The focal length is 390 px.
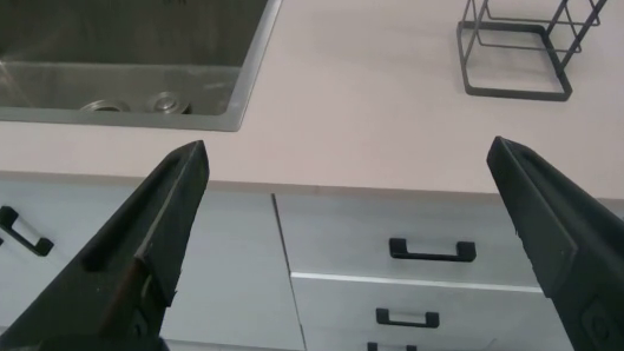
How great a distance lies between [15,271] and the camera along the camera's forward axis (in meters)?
0.617

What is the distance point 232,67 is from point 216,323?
0.516 metres

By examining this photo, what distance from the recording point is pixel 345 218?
0.414 m

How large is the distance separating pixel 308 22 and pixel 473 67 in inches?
9.01

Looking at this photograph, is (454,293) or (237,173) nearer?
(237,173)

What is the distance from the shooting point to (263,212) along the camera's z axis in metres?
0.409

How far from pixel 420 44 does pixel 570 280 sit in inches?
17.93

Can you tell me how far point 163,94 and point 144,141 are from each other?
1.224 ft

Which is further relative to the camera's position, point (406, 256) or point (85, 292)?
point (406, 256)

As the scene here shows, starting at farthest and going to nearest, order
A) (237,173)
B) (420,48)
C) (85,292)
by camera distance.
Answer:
(420,48)
(237,173)
(85,292)

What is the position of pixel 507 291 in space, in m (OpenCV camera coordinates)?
(0.285, 0.169, 0.547)

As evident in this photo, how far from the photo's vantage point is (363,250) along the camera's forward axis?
1.570 feet

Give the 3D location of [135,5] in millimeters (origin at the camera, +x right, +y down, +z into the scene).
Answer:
(-325, -313, 700)

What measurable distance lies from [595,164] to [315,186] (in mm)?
270

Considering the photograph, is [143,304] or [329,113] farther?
[329,113]

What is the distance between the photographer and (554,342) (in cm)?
73.2

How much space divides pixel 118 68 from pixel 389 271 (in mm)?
666

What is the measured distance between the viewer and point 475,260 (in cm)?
48.2

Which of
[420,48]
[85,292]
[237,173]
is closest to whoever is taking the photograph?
[85,292]

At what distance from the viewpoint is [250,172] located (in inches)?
14.08

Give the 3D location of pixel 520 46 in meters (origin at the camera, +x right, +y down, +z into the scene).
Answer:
(0.272, -0.168, 0.485)

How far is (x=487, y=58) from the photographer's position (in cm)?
46.7

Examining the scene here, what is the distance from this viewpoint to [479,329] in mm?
698
